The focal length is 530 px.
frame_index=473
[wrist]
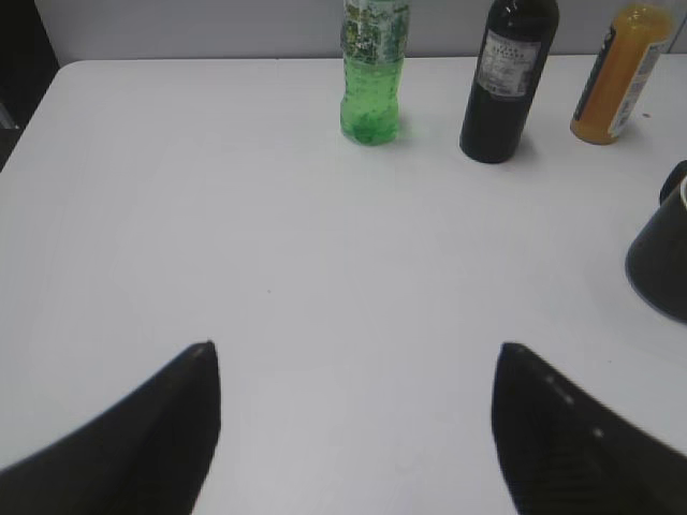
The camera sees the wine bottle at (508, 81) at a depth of 447 millimeters.
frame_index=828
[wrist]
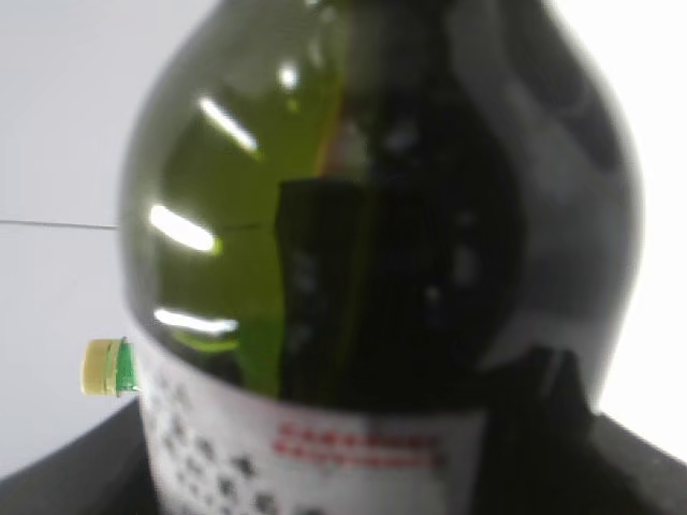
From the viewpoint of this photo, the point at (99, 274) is 440 millimeters away.
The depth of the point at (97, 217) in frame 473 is 440 millimeters.
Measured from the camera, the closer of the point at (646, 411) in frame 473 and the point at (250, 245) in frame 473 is the point at (646, 411) in frame 473.
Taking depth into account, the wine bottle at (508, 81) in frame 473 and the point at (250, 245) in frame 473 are 256 millimeters apart.
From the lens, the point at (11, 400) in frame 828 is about 454 millimeters away.
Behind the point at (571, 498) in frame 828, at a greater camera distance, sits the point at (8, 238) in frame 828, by 344 millimeters.
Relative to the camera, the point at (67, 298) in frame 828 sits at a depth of 441 millimeters.
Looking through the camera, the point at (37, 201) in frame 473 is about 451 millimeters away.
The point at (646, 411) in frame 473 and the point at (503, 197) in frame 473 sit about 208 millimeters from each other.
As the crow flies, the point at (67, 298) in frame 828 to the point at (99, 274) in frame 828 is 34 millimeters.
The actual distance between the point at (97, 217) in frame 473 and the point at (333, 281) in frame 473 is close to 207 millimeters.
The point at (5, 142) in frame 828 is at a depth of 403 millimeters.
